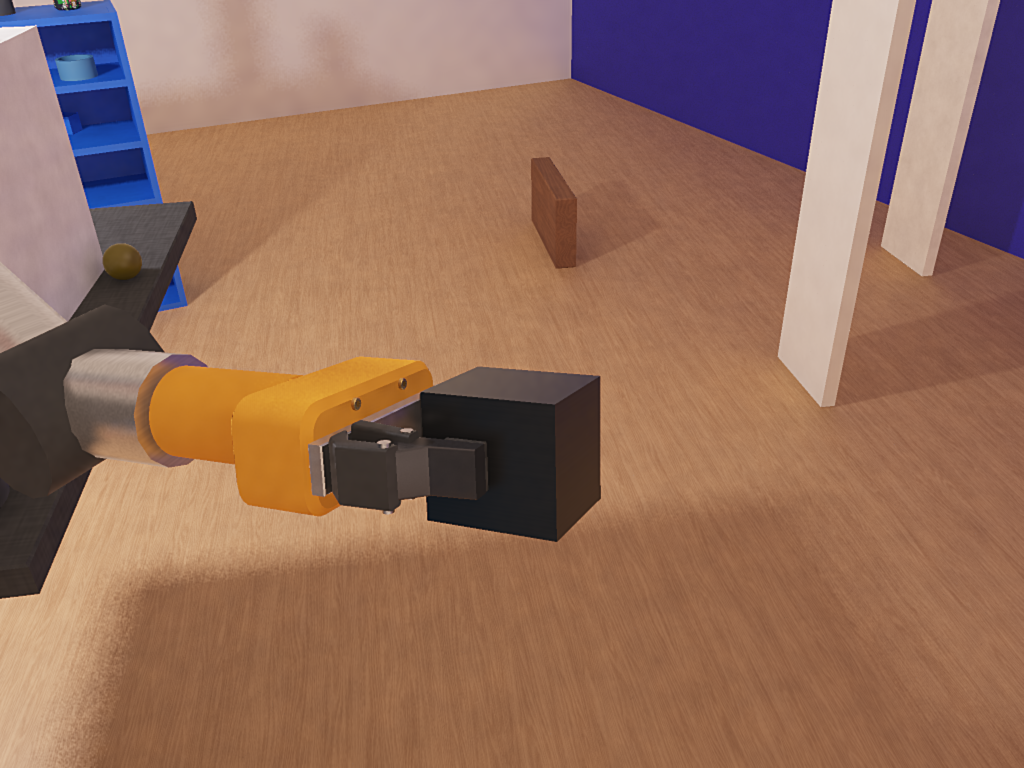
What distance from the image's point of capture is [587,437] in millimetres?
323

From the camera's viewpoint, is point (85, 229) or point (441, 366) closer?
point (85, 229)

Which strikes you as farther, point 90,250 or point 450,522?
point 90,250

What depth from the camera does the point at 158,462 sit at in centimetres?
38.6

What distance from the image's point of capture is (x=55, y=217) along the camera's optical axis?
3.064 feet

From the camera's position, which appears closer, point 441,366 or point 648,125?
point 441,366

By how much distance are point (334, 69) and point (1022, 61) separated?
3120 millimetres

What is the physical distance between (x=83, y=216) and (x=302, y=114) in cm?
370.8

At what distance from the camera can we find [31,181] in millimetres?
883

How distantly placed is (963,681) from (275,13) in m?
4.071

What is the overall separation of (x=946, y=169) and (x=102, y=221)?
222.7 centimetres

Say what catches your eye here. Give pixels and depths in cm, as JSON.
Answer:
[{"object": "block", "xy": [522, 448], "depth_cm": 30.1}]

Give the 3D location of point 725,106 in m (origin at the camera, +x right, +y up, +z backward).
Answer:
(0.943, 1.225, -3.859)

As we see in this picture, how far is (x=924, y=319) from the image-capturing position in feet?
7.898

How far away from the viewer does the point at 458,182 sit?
349.8 centimetres

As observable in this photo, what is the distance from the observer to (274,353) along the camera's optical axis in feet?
7.642

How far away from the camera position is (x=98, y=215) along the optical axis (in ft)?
4.021

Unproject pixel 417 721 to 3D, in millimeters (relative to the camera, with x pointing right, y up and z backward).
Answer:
(-144, -514, -1332)
